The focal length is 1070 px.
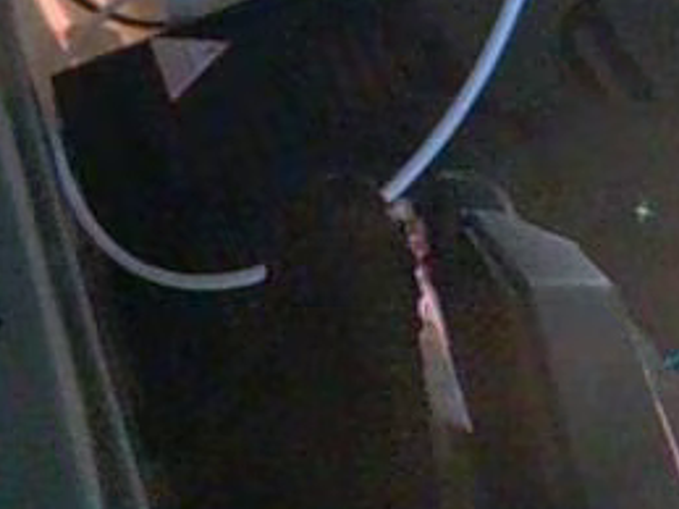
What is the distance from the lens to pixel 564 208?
22.86 inches

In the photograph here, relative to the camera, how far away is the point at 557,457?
0.223 ft

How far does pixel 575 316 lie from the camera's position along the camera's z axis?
7.8 centimetres

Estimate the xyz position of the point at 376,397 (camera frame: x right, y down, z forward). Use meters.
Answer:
(0.002, 0.009, 0.071)

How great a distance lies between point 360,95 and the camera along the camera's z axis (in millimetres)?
543

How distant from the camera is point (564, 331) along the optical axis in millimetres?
76

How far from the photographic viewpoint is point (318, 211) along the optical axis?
91mm

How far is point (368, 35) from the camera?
553 mm

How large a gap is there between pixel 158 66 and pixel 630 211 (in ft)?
0.871

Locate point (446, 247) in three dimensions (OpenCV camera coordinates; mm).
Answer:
(9, -1, 97)

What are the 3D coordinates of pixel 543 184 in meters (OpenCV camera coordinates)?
(0.111, -0.039, 0.586)

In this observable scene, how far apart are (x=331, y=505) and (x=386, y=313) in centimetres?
1.7

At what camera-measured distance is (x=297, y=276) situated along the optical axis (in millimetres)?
82

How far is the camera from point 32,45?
545 mm
